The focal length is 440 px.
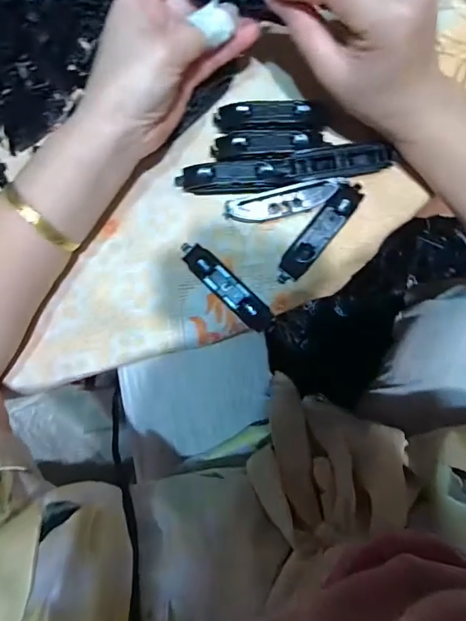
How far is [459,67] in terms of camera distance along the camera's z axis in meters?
0.298

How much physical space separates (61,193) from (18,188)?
2.7 centimetres

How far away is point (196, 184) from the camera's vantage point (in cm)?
30.2

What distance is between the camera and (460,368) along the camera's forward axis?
1.208 ft

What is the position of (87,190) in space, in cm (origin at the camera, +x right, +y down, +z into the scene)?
(-8.7, -7.2, 26.0)

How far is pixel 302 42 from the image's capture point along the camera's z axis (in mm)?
242

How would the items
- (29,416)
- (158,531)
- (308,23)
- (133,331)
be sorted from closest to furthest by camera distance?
(308,23), (158,531), (133,331), (29,416)

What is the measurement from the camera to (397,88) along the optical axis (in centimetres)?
23.6

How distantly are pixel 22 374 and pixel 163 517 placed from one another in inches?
5.54

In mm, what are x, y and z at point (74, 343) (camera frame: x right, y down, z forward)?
(-114, 23, 321)

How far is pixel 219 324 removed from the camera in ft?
1.022

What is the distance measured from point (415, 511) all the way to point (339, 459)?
57 mm

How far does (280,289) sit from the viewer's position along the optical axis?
0.309m

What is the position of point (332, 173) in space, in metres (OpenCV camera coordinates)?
(0.065, -0.091, 0.288)

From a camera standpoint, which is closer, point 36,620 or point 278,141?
point 36,620

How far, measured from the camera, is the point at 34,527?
21.1cm

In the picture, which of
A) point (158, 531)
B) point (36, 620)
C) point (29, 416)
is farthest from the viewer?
point (29, 416)

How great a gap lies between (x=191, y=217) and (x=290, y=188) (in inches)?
2.79

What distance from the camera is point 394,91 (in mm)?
238

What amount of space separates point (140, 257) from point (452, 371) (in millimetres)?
269

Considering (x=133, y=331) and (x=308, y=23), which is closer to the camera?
(x=308, y=23)

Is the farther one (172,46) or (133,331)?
(133,331)

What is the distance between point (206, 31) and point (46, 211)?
138mm
